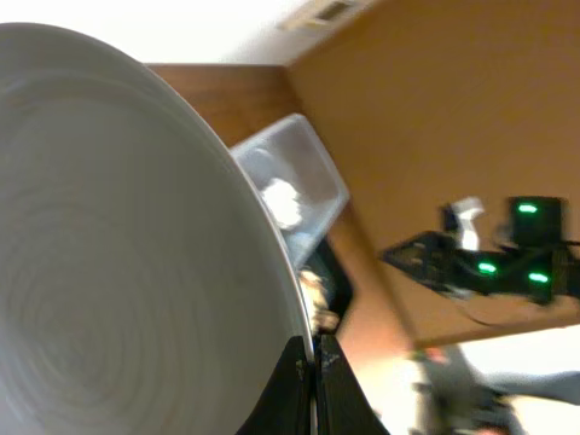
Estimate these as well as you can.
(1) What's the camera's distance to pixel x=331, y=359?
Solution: I'd say 77 mm.
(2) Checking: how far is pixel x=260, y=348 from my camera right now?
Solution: Its depth is about 112 mm.
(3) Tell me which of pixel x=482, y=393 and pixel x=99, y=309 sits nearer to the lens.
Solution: Going with pixel x=99, y=309.
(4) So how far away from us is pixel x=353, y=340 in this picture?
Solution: I'd say 796 mm.
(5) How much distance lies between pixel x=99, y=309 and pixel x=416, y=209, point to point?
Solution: Around 881 mm, point to point.
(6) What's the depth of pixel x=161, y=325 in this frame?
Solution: Around 128 mm.
